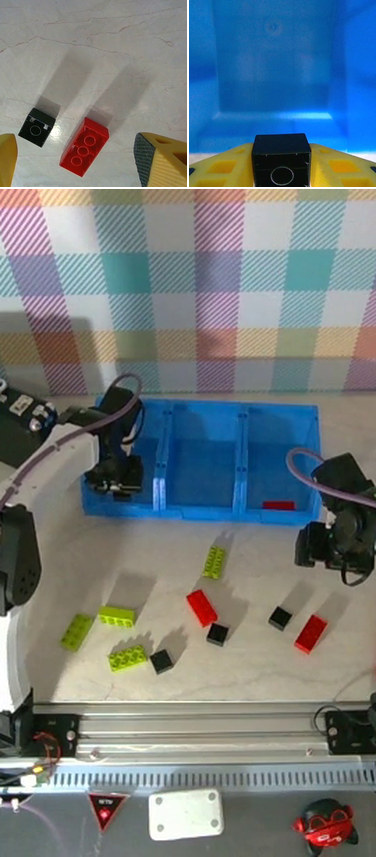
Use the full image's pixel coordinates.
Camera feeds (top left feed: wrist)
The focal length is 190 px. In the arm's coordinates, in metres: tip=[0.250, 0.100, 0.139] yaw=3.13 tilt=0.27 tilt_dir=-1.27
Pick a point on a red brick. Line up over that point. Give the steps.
Red brick: at (84, 147)
Going straight down, the gripper lands at: (84, 80)
Gap right in the image ≈ 0.001 m
Gap up in the image ≈ -0.075 m
Image right, in the arm's axes = (cos(yaw), sin(yaw)) = (cos(3.13), sin(3.13)) = (-1.000, 0.012)
Image up, in the arm's axes = (-sin(yaw), cos(yaw)) = (-0.012, -1.000)
Move = gap right * image right + gap up * image up = 0.001 * (-1.000, 0.012) + (-0.075) * (-0.012, -1.000) = (0.000, 0.075) m
Goal = tip + move = (0.250, 0.100) + (0.000, 0.075) = (0.250, 0.175) m
Distance to move = sqrt(0.000^2 + 0.075^2) = 0.075 m
Already lined up (within 0.02 m)? 0.075 >= 0.02, so no
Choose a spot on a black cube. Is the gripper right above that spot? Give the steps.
Black cube: at (37, 127)
Going straight down, the gripper lands at: (84, 80)
Gap right in the image ≈ -0.053 m
Gap up in the image ≈ -0.053 m
Image right, in the arm's axes = (cos(yaw), sin(yaw)) = (cos(3.13), sin(3.13)) = (-1.000, 0.012)
Image up, in the arm's axes = (-sin(yaw), cos(yaw)) = (-0.012, -1.000)
Move = gap right * image right + gap up * image up = -0.053 * (-1.000, 0.012) + (-0.053) * (-0.012, -1.000) = (0.054, 0.052) m
Goal = tip + move = (0.250, 0.100) + (0.054, 0.052) = (0.304, 0.152) m
Distance to move = sqrt(0.054^2 + 0.052^2) = 0.075 m
Lined up (within 0.02 m)? 0.075 >= 0.02, so no
